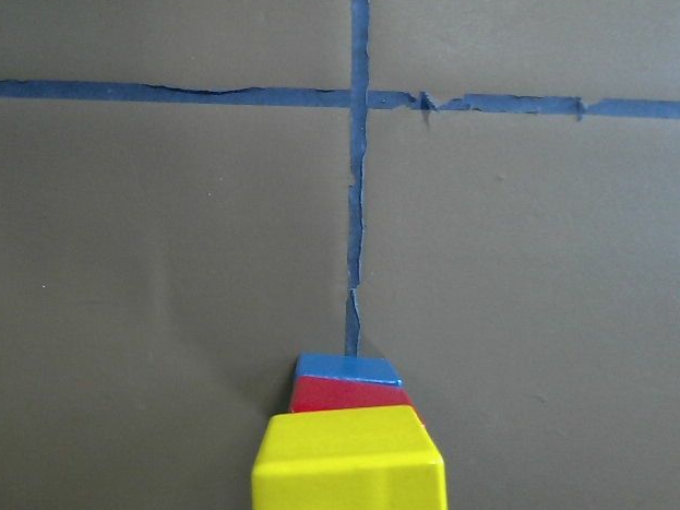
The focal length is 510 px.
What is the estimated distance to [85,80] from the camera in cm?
27.3

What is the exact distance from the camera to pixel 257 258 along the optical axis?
27.8cm

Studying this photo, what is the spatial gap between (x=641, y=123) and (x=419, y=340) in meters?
0.177

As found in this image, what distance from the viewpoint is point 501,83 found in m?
0.284

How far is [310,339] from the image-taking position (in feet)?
0.919

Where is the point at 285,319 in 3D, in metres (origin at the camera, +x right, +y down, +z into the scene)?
(-0.030, 0.035, 0.279)

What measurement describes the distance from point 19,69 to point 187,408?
8.04 inches

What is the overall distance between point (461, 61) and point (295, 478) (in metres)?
0.237

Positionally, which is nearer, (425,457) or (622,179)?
(425,457)

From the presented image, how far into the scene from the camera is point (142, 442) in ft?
0.905

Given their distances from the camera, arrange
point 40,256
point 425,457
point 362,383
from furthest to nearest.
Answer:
1. point 40,256
2. point 362,383
3. point 425,457

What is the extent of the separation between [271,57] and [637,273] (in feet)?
0.786

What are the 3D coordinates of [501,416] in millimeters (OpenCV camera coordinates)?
(91, 91, 286)

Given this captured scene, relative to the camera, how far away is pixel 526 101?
0.285m

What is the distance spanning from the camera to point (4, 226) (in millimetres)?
271

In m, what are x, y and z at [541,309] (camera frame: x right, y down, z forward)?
(0.114, 0.031, 0.287)

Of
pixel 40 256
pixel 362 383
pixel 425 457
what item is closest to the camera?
pixel 425 457

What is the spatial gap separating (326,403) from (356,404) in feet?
0.041

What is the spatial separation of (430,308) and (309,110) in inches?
5.05

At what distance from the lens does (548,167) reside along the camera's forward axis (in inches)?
11.28

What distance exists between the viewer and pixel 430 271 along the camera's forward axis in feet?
0.930

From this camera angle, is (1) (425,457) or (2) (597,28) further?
(2) (597,28)
